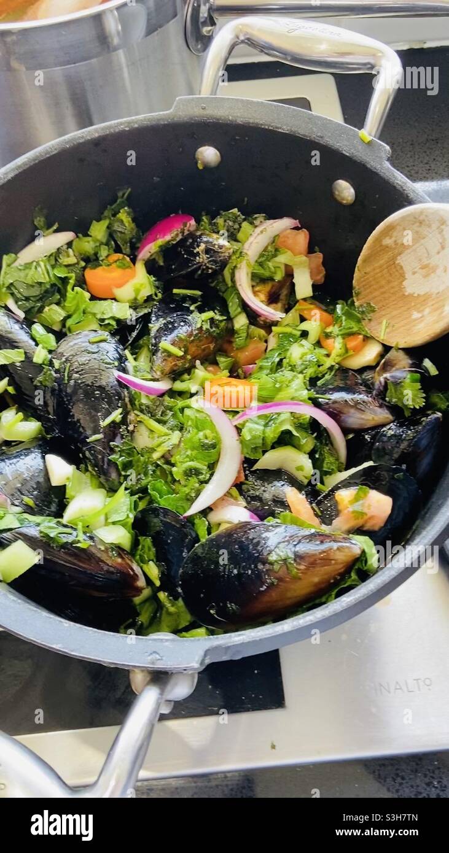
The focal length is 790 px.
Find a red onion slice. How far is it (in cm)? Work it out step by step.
Pixel: (223, 461)
Edges: (209, 505), (222, 409)
Apparent size = sqrt((222 - 209)^2 + (505 - 409)^2) = 97 px
Physical size: about 5.1 cm
Depth = focal length * physical size / apparent size = 790 * 5.1 / 97 = 41.5 cm
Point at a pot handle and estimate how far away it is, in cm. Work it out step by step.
Pixel: (311, 56)
Edges: (217, 36), (401, 77)
Apparent size = sqrt((401 - 217)^2 + (77 - 36)^2) = 189 px
Physical size: about 10.5 cm
Depth = focal length * physical size / apparent size = 790 * 10.5 / 189 = 43.9 cm
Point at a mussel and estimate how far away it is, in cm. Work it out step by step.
Pixel: (261, 572)
Edges: (181, 591), (360, 548)
Apparent size = sqrt((360 - 181)^2 + (591 - 548)^2) = 184 px
Physical size: about 8.4 cm
Depth = focal length * physical size / apparent size = 790 * 8.4 / 184 = 36.1 cm
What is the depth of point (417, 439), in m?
0.392
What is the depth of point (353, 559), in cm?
35.5
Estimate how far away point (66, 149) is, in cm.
43.4
